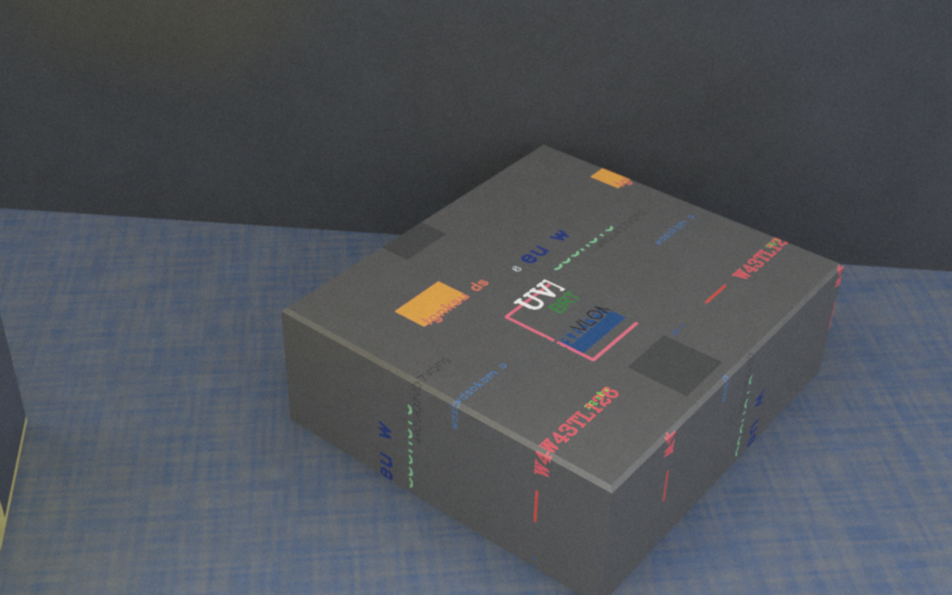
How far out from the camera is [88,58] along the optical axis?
0.303 metres

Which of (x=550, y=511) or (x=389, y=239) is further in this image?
(x=389, y=239)

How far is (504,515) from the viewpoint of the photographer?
0.234 m

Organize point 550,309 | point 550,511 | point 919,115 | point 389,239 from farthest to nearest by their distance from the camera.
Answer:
point 389,239
point 919,115
point 550,309
point 550,511

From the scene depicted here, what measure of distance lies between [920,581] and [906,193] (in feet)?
0.344

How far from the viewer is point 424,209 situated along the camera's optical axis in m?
0.319

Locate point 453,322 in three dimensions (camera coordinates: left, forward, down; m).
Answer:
(0.004, 0.246, 0.005)

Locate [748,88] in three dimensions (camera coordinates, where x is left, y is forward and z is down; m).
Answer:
(-0.062, 0.292, -0.048)

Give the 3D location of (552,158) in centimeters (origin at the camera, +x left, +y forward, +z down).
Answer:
(-1.8, 29.8, -3.2)

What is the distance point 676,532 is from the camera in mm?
244

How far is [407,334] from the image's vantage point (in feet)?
0.798

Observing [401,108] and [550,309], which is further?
[401,108]

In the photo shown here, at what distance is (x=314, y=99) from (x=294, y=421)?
0.082m

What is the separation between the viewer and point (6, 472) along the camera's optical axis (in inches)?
9.61

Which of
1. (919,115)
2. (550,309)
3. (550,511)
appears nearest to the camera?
(550,511)

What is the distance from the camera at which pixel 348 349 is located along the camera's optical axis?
0.791 ft

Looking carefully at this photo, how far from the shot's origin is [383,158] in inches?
12.26

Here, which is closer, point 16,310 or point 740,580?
point 740,580

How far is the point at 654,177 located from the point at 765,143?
1.07 inches

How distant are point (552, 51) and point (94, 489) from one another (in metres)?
0.137

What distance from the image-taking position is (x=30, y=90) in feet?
1.015

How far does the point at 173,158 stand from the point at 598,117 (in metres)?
0.105
